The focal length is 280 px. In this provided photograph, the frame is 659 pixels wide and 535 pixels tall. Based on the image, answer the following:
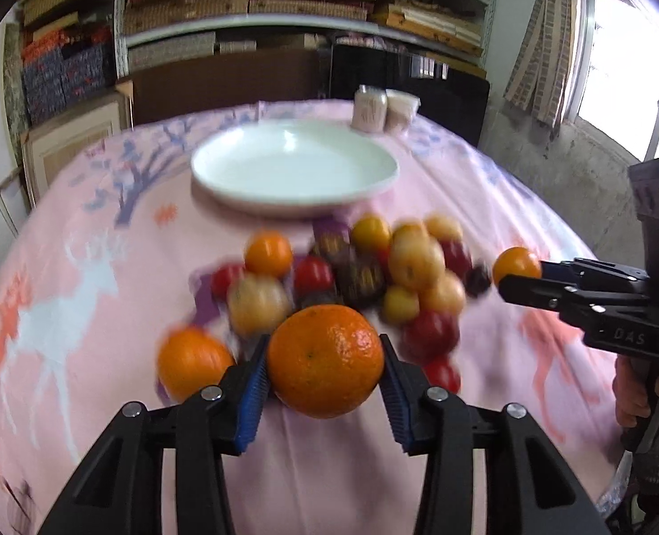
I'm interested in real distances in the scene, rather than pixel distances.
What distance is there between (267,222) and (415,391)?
22.0 centimetres

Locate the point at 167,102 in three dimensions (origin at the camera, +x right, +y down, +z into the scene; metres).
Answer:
(-0.670, -0.697, 0.847)

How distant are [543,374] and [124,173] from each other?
22.72 inches

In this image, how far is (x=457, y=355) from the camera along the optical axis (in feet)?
0.598

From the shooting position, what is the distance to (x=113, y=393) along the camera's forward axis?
0.412 feet

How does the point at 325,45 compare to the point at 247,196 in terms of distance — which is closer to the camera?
the point at 247,196

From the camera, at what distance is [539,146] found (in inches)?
42.78

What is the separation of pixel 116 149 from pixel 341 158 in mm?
449

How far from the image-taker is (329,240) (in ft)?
0.734

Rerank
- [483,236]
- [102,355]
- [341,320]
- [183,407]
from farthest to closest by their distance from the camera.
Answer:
[483,236], [102,355], [341,320], [183,407]

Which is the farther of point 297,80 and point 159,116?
point 297,80

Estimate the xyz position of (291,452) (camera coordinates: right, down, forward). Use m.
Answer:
(-0.021, 0.103, 0.127)

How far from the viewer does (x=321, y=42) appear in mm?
992

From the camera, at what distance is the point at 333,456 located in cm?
12.8

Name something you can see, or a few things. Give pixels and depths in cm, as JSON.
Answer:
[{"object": "mandarin", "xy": [325, 360], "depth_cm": 8.8}]

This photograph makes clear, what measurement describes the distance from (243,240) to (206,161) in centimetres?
14.3

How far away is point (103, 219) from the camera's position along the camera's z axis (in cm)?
24.5

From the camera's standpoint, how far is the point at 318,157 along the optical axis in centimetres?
36.9
